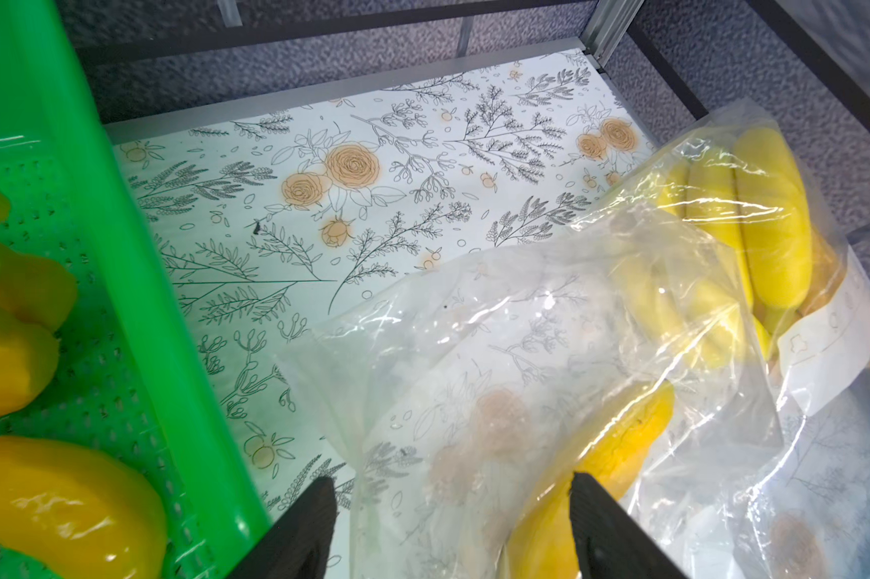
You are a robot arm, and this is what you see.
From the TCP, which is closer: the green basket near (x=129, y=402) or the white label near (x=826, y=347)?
the green basket
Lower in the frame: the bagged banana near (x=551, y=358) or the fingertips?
the fingertips
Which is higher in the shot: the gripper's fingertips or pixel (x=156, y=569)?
the gripper's fingertips
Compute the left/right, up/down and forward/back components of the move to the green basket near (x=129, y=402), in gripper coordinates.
left 6.4 in; down 1.3 in; forward 2.7 in
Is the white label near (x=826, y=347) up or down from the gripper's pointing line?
down
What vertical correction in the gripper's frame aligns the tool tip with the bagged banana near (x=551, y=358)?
down 2.1 in
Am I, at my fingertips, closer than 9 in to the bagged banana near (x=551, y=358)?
yep
